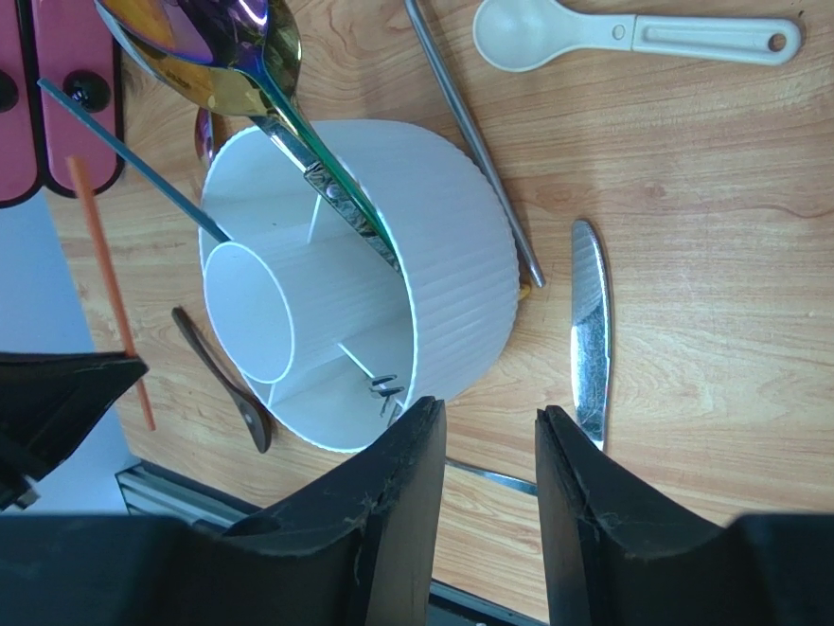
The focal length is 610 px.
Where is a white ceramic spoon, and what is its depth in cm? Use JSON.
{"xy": [525, 29], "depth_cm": 26.0}
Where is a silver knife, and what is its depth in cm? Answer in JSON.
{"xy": [589, 277], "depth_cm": 28.7}
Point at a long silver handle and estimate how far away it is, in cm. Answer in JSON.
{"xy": [463, 116], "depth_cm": 29.8}
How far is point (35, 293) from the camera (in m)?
0.672
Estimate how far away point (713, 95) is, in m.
0.233
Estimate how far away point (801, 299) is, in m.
0.237
